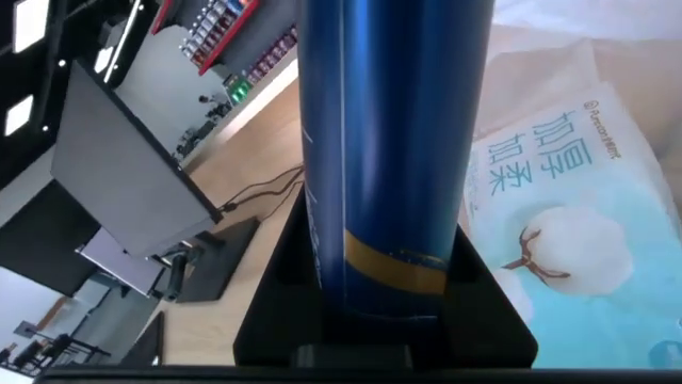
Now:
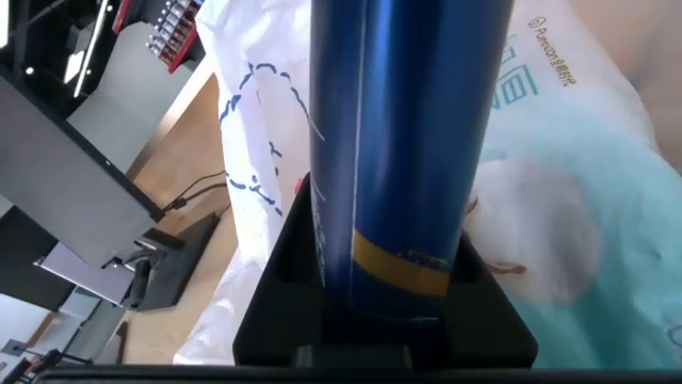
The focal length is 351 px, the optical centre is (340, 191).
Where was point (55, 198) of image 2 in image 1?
[116, 194]
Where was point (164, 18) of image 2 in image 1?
[199, 23]
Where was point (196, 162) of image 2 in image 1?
[239, 168]
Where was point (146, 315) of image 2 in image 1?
[185, 306]
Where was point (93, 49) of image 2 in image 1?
[122, 46]
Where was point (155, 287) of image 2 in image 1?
[193, 281]
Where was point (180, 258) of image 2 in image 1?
[221, 256]
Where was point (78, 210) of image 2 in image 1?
[136, 206]
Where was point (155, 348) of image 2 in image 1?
[199, 337]
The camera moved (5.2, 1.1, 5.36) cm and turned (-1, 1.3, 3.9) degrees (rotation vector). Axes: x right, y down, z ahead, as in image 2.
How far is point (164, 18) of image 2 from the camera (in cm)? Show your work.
Match in image 1: (199, 23)
Lens distortion: small
Without the rotation = (199, 23) rotated by (1, -1.3, -3.9) degrees = (177, 24)
Shift in x = 177 - 164 = 13 px
Pixels from centre = 177 - 340 = -163 px
Depth = (focal length * move right - pixels from centre * move ahead) / shift = (351 * 5.2 - (-163) * 5.36) / 13 = (1825.2 - (-873.68)) / 13 = 2698.88 / 13 = 207.6 cm
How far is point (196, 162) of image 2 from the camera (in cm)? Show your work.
Match in image 1: (239, 168)
Lens distortion: small
Without the rotation = (239, 168) rotated by (1, -1.3, -3.9) degrees = (229, 169)
Shift in x = 229 - 196 = 33 px
Pixels from centre = 229 - 340 = -111 px
Depth = (focal length * move right - pixels from centre * move ahead) / shift = (351 * 5.2 - (-111) * 5.36) / 33 = (1825.2 - (-594.96)) / 33 = 2420.16 / 33 = 73.3 cm
